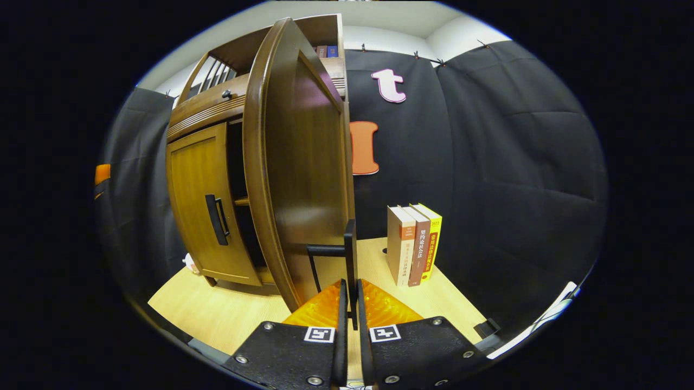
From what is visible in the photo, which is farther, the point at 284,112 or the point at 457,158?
the point at 457,158

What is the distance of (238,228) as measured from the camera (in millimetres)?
374

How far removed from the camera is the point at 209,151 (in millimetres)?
315

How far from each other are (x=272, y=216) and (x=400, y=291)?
553mm

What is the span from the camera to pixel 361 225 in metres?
0.966

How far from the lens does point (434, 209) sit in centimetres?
95.7

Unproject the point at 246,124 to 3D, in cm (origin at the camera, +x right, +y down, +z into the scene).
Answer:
(-6.5, -5.4, 8.6)

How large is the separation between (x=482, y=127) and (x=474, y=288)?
1.092m

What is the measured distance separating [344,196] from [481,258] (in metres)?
0.951

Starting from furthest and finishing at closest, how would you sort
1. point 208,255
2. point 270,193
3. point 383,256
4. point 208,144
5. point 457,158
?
point 457,158
point 383,256
point 208,255
point 208,144
point 270,193

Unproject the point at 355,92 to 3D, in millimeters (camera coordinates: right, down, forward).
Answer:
(41, -669, 778)

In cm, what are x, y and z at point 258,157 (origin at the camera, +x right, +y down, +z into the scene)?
(-5.5, -2.9, 9.3)

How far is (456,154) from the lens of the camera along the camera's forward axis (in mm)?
866

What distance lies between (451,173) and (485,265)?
669 mm

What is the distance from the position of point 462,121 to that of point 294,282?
1.137 metres

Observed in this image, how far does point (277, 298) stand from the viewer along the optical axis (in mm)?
473

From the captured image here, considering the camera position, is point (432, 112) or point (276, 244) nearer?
point (276, 244)

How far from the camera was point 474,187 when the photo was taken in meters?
0.785

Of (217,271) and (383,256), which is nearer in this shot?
(217,271)

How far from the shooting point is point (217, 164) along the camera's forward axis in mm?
327

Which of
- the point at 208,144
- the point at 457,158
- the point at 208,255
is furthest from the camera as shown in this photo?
the point at 457,158

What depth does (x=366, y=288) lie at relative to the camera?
0.403 ft
